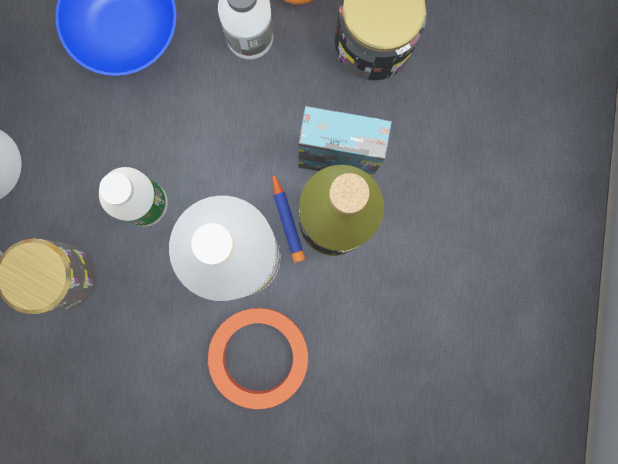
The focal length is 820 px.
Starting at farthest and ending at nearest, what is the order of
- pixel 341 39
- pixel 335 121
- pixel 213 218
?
pixel 341 39
pixel 335 121
pixel 213 218

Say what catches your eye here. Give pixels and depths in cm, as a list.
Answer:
- bowl (115,32): 92.5 cm

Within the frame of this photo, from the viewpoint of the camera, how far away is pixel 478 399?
90.9 cm

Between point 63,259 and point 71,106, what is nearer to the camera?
point 63,259

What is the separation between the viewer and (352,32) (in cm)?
81.1

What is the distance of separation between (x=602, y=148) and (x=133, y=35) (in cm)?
54.6

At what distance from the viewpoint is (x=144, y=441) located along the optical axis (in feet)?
2.959

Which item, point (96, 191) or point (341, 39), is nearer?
point (341, 39)

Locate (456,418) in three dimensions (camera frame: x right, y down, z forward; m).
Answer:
(0.163, 0.207, 0.908)

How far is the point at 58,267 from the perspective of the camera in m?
0.803

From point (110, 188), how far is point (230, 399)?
0.267 meters

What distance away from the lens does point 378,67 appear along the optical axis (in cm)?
86.9

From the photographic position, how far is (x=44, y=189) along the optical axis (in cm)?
91.8

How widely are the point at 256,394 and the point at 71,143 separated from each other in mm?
348

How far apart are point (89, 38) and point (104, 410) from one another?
415 millimetres

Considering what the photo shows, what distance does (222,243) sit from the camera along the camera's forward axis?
0.605 meters

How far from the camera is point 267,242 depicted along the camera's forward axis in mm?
675

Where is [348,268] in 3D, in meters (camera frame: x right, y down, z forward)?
(0.044, 0.041, 0.916)
